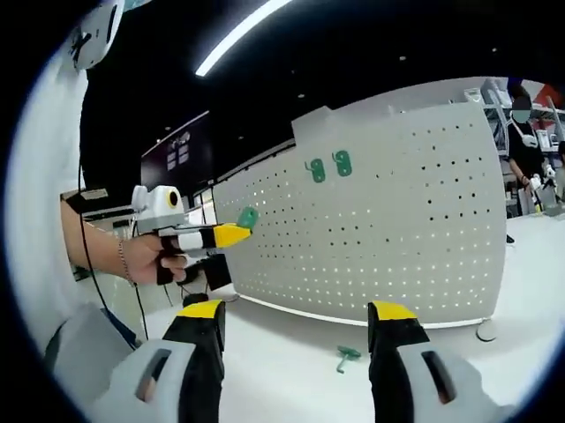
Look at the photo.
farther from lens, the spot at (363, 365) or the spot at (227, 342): the spot at (227, 342)
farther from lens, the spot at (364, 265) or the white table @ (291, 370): the spot at (364, 265)
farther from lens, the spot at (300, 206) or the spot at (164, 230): the spot at (300, 206)
